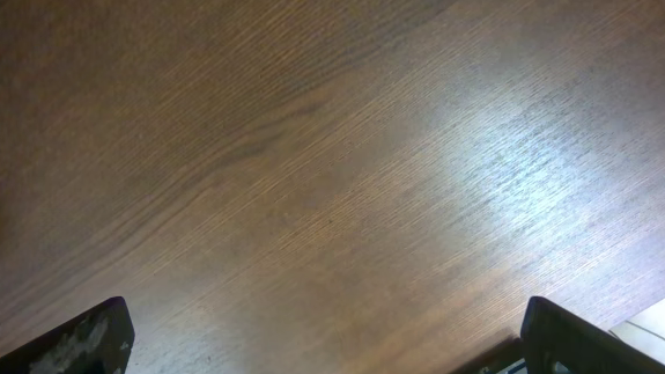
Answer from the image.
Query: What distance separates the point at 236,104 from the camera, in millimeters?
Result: 267 mm
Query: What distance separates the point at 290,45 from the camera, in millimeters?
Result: 255 mm
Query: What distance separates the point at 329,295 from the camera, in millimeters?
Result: 343 mm
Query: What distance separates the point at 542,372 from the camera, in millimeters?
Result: 86 mm
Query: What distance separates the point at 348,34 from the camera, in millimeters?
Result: 256 mm
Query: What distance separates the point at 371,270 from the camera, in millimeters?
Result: 336 mm
